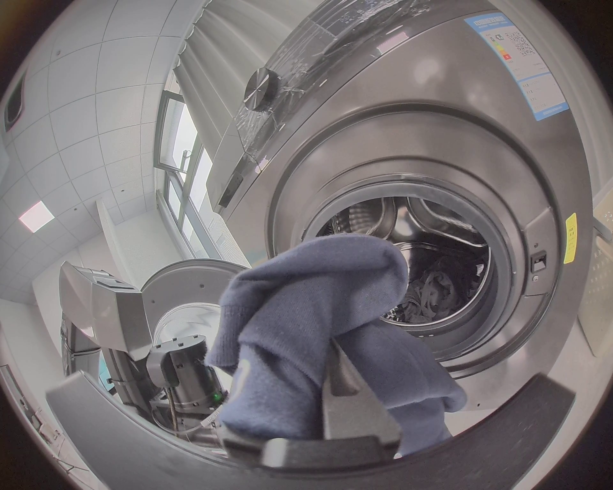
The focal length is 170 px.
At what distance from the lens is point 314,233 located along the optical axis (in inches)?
9.38

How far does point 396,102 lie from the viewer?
0.356 feet

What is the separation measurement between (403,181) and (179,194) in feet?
8.967

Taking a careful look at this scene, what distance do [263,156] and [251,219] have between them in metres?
0.129

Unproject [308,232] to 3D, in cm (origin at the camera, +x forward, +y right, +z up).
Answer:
(24.3, 0.2, 1.7)

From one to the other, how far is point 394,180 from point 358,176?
41mm

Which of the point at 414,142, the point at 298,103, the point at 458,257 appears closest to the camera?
the point at 414,142

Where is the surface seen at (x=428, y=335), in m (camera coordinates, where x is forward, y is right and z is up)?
(0.249, 0.236, -0.177)

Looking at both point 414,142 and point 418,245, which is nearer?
point 414,142

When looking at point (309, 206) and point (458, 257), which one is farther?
point (458, 257)

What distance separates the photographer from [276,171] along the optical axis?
220 millimetres

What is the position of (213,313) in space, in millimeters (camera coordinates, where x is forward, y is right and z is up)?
(281, -180, -134)

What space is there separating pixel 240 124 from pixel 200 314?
0.352 meters

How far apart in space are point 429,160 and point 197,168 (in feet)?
7.109

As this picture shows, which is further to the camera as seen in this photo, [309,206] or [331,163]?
[309,206]

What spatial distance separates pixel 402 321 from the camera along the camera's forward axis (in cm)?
31.7

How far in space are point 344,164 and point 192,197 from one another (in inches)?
98.00

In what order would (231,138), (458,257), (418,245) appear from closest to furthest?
(231,138), (458,257), (418,245)

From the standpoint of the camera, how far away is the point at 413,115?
4.24 inches

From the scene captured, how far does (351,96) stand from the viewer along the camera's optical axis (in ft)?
0.410

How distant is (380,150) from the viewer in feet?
0.472

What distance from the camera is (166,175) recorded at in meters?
2.046

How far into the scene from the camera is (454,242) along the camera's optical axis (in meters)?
0.348
